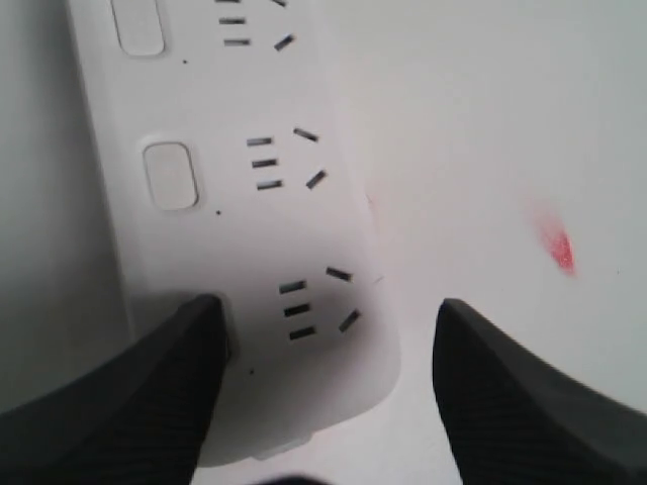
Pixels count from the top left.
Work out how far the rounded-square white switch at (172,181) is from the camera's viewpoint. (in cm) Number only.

11.6

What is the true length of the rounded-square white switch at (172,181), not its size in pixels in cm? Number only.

1.6

